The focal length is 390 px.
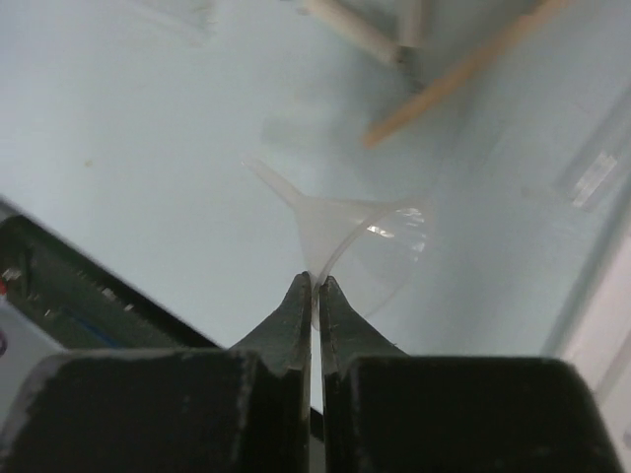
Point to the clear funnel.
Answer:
(379, 232)

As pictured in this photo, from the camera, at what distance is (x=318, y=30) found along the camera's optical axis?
0.20 meters

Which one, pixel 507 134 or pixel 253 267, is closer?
pixel 507 134

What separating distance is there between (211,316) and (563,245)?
24.7 cm

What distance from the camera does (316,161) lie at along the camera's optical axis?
22.3 centimetres

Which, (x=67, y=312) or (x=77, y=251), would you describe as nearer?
(x=77, y=251)

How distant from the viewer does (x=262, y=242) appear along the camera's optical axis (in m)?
0.26

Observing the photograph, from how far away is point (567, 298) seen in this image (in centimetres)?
19.0

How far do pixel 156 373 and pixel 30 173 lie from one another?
410mm

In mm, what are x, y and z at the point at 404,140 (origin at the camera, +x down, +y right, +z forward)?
(-51, 44, 198)

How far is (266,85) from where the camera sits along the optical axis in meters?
0.22

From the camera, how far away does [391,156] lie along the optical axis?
20.4 cm

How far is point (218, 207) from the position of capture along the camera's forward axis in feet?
0.87

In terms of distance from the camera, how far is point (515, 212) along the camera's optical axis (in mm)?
187

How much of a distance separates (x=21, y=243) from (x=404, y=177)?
0.40 m

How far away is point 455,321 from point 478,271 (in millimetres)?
34

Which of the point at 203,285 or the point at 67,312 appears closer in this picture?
the point at 203,285

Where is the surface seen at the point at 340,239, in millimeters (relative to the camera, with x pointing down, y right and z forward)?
(1, 12, 233)
